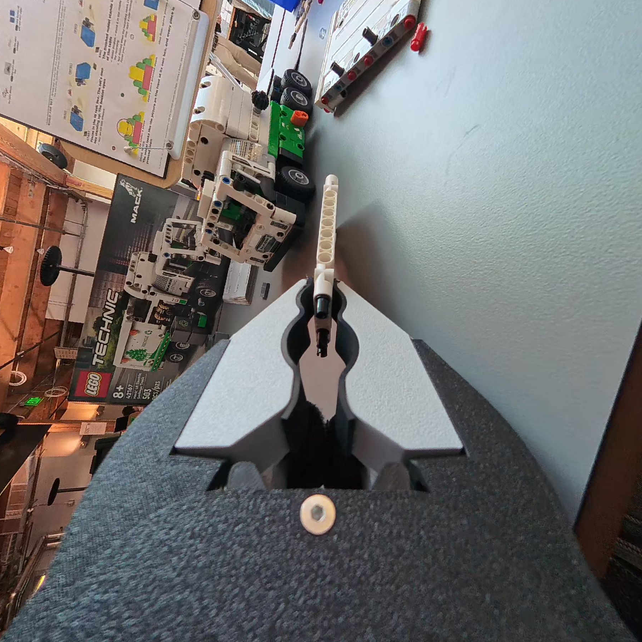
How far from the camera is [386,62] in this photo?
0.17m

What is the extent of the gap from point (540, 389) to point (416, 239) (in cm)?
7.4

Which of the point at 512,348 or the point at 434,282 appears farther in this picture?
the point at 434,282

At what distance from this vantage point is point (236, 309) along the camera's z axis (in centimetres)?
41.9

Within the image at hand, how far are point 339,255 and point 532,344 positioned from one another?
0.399 feet

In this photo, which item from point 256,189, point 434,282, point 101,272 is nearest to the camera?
point 434,282

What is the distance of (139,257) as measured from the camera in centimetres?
45.6

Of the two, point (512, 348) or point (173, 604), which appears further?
point (512, 348)

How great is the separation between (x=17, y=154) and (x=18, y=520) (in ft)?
19.02

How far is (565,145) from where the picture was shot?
7.9 centimetres

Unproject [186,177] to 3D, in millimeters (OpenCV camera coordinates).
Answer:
(-116, -125, 246)

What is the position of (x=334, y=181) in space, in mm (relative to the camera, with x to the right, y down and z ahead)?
(7, -75, 151)

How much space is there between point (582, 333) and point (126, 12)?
731mm

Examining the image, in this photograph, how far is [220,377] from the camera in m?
0.08

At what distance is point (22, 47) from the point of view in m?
0.49

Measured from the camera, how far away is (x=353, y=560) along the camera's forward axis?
0.04 m

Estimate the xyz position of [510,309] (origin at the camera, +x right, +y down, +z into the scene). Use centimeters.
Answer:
(5.7, -0.4, 8.5)

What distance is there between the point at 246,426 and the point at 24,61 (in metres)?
0.81

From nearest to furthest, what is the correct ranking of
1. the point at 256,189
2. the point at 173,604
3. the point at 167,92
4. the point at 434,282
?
the point at 173,604 → the point at 434,282 → the point at 256,189 → the point at 167,92

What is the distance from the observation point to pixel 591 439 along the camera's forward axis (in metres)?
0.07

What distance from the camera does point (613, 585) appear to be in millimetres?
66

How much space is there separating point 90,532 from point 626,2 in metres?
0.17

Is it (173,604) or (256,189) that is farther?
(256,189)
